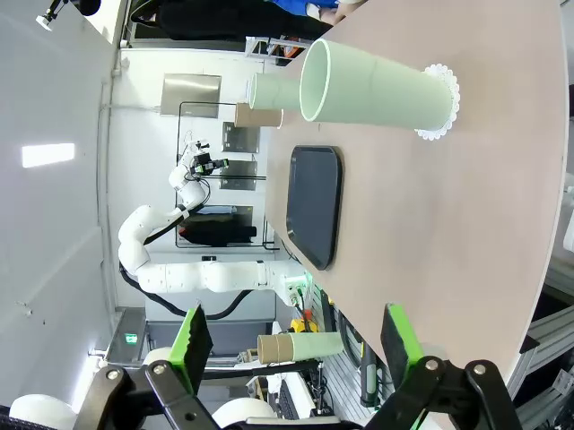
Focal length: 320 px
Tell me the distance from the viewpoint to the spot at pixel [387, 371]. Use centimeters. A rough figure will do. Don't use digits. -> Sixty-eight centimetres
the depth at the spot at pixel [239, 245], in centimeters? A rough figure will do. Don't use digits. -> Four hundred thirty-four centimetres
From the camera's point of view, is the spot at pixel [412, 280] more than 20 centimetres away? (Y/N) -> Y
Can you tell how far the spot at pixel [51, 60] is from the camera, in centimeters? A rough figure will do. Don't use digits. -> Two hundred four centimetres
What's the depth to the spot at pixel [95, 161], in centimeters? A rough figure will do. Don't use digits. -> Three hundred fifty-nine centimetres
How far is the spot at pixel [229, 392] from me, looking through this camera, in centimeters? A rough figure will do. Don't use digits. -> Three hundred forty-seven centimetres
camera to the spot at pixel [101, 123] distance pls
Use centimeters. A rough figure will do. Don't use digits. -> Three hundred sixty centimetres
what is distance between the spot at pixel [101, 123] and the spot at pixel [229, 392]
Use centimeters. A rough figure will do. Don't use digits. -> Three hundred seventy-two centimetres
